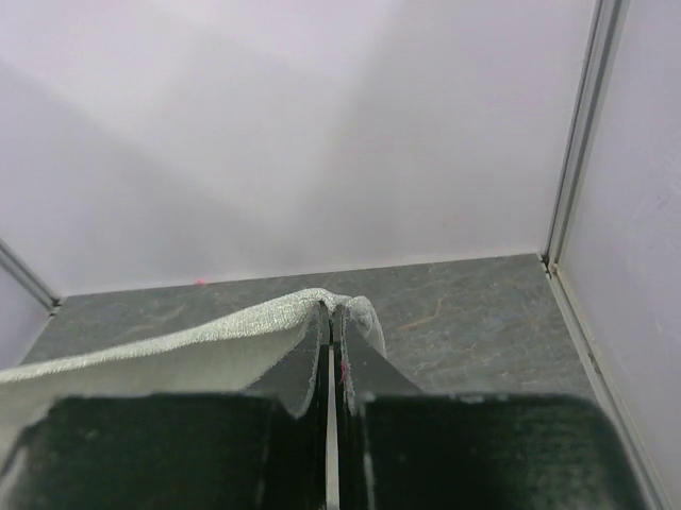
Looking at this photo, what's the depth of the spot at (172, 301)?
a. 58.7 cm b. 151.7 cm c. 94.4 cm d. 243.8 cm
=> c
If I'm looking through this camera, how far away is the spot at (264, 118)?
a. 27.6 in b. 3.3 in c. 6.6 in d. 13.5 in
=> a
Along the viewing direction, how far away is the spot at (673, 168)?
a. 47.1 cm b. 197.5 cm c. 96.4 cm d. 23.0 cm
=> a
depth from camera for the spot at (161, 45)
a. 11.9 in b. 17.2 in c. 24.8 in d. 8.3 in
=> c
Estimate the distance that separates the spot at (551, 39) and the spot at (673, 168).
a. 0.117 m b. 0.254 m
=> b
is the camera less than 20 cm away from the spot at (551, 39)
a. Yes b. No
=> b
